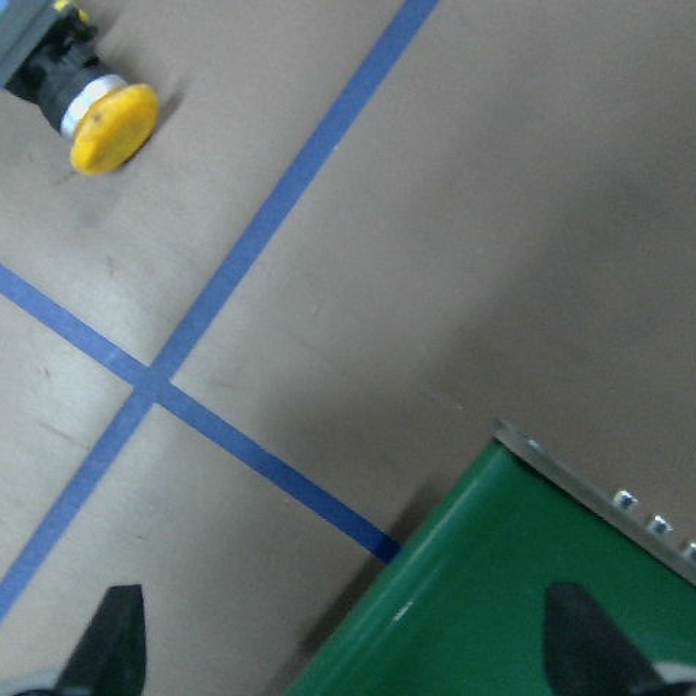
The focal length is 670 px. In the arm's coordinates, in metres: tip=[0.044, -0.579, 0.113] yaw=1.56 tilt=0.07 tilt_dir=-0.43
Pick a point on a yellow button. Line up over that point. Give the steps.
Yellow button: pixel (119, 122)
Where the gripper would land: (334, 446)
Offset right in the picture ≈ -0.072 m
Offset up in the picture ≈ 0.122 m
Picture right, in the arm's axes = (cos(yaw), sin(yaw)) = (cos(1.56), sin(1.56)) = (0.011, 1.000)
Picture up, in the arm's axes = (-sin(yaw), cos(yaw)) = (-1.000, 0.011)
Move = offset right · picture right + offset up · picture up = -0.072 · (0.011, 1.000) + 0.122 · (-1.000, 0.011) = (-0.123, -0.071) m
Target = tip + move = (0.044, -0.579) + (-0.123, -0.071) = (-0.079, -0.650) m
Length of the move = √((-0.123)² + (-0.071)²) = 0.142 m
Lined up already (within 0.02 m)? 0.142 ≥ 0.02, so no
